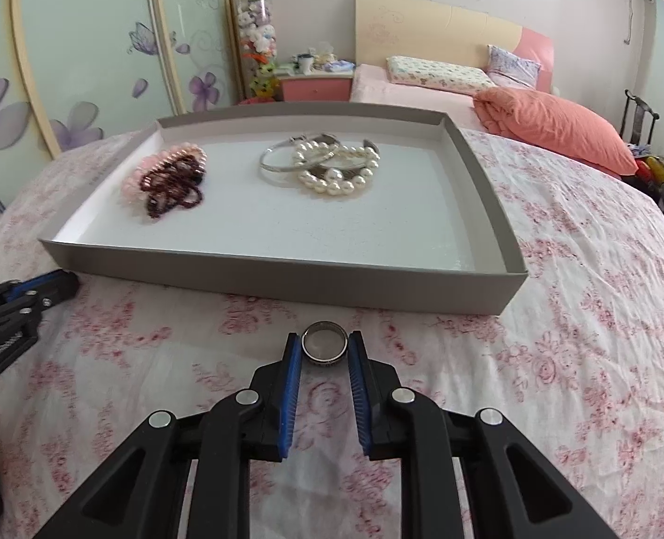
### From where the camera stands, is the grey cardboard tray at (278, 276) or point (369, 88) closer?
grey cardboard tray at (278, 276)

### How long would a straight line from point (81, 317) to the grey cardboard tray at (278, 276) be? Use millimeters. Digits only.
146

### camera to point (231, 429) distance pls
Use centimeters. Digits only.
6.3

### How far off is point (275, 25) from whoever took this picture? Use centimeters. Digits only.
148.8

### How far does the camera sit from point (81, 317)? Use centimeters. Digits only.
13.7

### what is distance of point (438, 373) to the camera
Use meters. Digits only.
0.120

